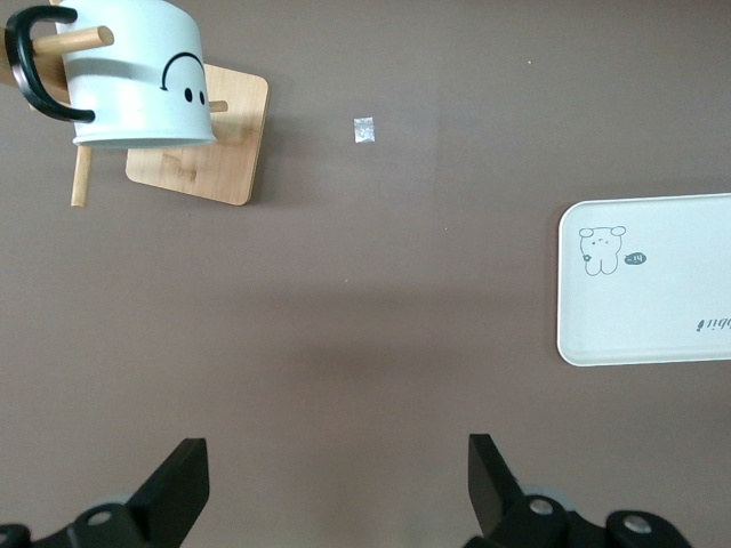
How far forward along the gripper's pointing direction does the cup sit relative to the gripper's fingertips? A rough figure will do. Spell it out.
Thirteen centimetres
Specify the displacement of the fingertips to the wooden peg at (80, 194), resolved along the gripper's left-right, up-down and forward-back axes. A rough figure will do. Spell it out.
Twenty-one centimetres to the left, eleven centimetres up, eighteen centimetres forward
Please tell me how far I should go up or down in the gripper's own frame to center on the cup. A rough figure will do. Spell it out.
Seventeen centimetres up
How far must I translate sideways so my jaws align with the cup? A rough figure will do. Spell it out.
Fourteen centimetres to the left
